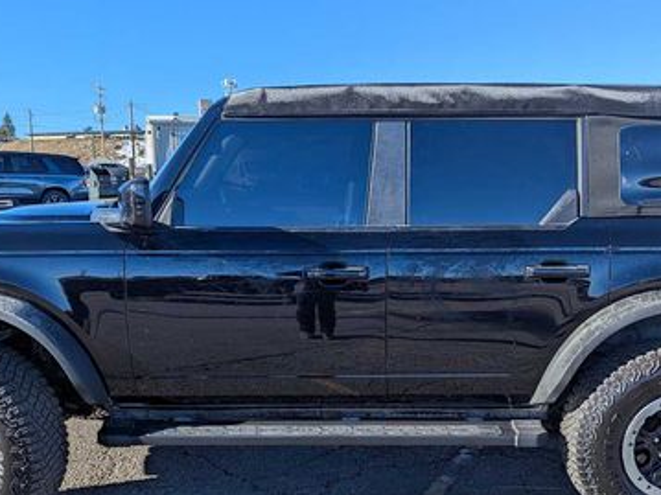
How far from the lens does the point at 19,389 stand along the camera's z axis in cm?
330

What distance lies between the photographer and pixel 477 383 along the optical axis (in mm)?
3516

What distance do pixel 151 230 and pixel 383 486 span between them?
69.9 inches

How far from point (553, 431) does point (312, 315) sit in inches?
51.0

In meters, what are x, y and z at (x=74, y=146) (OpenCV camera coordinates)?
(-22.81, -8.91, 69.73)

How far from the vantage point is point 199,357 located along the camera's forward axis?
3464mm

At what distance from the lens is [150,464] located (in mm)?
4180

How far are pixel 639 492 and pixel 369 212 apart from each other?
68.4 inches

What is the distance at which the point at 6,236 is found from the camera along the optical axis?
346 cm

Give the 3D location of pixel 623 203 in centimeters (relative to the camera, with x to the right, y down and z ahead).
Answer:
(133, -20, 355)

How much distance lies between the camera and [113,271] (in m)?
3.41

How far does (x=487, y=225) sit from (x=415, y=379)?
78 centimetres

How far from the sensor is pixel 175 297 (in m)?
3.42

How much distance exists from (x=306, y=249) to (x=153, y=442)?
1087 millimetres

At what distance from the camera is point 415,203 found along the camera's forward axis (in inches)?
140

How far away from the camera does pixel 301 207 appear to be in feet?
11.8

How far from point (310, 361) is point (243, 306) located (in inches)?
15.4

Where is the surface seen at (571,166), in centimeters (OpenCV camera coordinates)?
(111, -37, 360)
